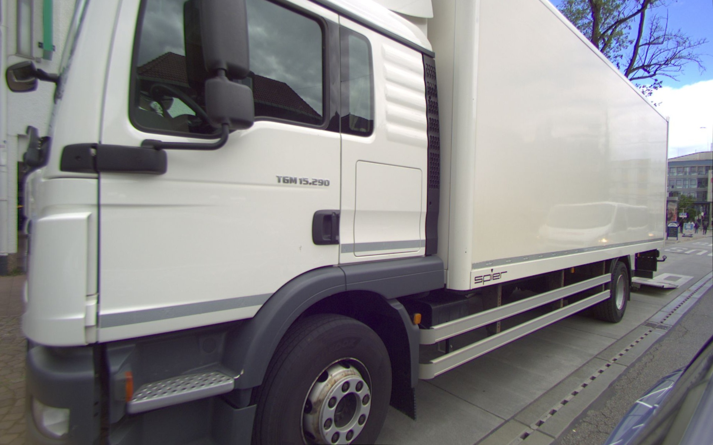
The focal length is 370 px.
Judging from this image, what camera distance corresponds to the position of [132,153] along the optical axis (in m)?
1.37

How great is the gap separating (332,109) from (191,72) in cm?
75

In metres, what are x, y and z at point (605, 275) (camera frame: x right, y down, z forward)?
(3.29, 0.71, 4.79)

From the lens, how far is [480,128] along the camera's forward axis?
270 centimetres

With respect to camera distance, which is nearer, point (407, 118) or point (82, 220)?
point (82, 220)

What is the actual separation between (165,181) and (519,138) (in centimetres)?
279

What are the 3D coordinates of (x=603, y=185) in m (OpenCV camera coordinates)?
(3.11, -0.39, 4.55)

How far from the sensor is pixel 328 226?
204 centimetres

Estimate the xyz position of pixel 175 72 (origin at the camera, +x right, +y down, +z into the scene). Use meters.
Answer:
(-0.72, -0.57, 1.51)

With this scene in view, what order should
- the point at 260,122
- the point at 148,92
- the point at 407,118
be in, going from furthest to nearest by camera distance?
the point at 407,118, the point at 260,122, the point at 148,92

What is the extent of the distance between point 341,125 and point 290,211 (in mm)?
586

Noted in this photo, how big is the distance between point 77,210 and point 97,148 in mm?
239

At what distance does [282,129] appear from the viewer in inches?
71.8

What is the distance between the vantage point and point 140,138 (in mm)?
1383

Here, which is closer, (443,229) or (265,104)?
(265,104)

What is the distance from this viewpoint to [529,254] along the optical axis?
10.4 ft

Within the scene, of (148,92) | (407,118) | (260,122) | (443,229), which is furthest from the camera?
(443,229)

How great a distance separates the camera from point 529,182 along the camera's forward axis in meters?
3.27

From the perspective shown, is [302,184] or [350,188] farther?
[350,188]

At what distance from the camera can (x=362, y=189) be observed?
210 cm

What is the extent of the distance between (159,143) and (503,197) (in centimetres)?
251

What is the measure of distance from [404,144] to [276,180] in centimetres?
106

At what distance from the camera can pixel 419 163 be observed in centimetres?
255
